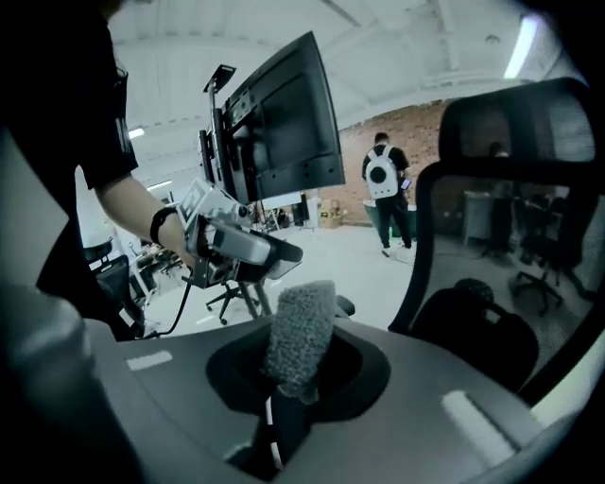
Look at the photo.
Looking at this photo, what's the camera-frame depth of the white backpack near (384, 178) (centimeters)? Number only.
130.6
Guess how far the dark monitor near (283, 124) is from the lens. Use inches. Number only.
17.9
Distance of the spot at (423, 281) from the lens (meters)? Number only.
0.300
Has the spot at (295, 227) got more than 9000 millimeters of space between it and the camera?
no
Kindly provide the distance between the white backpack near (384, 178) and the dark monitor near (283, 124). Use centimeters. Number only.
127.3
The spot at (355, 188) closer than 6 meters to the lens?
yes
